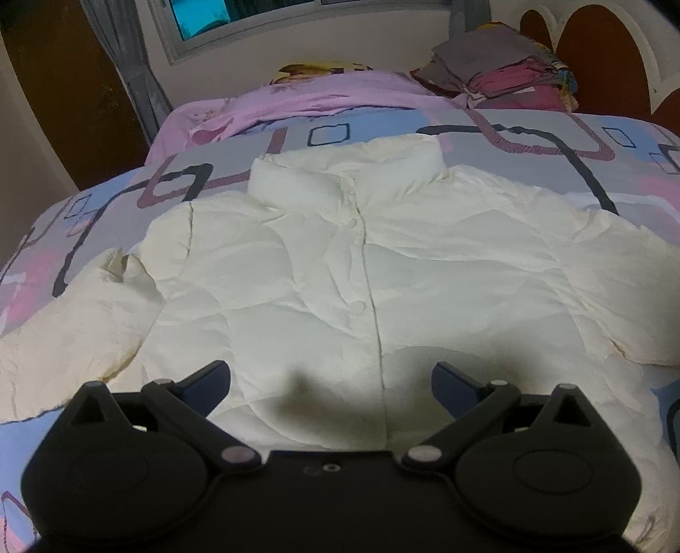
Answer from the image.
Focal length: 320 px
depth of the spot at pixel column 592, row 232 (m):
0.229
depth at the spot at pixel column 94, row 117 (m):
1.351
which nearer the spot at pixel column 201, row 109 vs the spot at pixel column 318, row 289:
spot at pixel column 318, row 289
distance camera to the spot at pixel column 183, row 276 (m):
0.283
